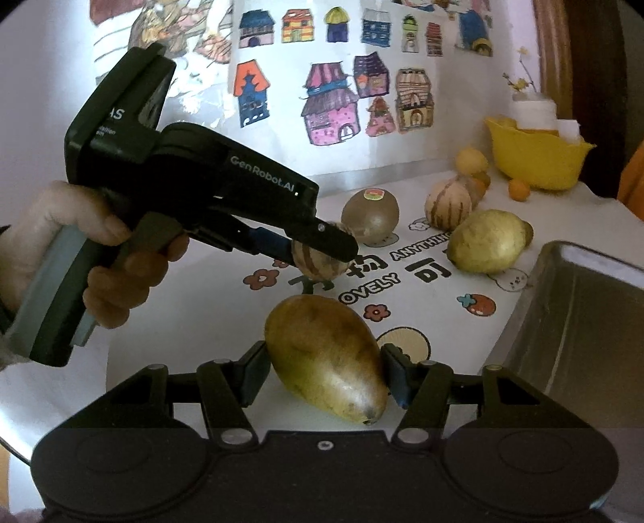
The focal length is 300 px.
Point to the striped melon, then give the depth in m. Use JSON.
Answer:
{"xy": [313, 265], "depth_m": 0.212}

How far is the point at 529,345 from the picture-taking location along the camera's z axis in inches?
6.48

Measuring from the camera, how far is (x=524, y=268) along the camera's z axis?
0.239 metres

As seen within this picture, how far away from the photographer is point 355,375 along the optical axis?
0.114 m

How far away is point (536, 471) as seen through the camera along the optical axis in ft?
0.120

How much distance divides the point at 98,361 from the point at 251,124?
0.304m

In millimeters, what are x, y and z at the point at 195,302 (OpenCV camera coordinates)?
(-111, 22, 241)

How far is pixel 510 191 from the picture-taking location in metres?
0.371

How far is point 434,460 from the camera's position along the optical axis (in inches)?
1.84

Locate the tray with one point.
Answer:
(583, 322)

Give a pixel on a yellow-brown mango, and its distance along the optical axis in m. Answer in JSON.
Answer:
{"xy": [325, 354], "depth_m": 0.117}

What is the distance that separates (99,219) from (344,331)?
12.7cm

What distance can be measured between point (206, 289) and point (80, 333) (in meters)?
0.139

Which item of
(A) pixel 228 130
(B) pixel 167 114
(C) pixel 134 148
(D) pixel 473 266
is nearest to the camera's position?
(C) pixel 134 148

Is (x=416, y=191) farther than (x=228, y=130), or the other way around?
(x=416, y=191)

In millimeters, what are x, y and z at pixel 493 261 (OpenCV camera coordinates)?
(134, -13, 214)

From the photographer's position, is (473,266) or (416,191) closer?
(473,266)

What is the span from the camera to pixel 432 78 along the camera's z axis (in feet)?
1.236

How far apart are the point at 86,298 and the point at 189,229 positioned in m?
0.081

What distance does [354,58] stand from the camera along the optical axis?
12.35 inches
